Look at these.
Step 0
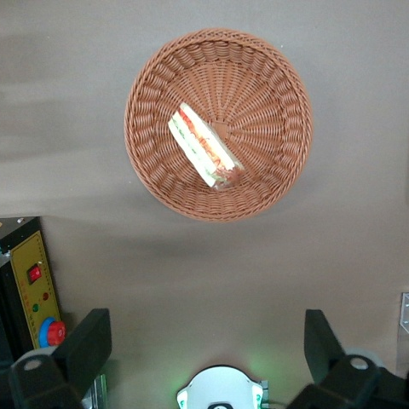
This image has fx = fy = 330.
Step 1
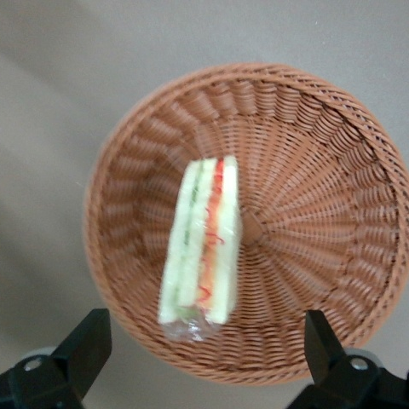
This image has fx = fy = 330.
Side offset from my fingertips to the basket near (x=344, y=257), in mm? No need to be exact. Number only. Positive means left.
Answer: -123
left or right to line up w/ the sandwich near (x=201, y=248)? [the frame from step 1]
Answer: left
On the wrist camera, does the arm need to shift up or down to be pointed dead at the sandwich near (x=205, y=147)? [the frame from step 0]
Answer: up
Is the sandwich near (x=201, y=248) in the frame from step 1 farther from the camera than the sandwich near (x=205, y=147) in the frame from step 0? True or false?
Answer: False
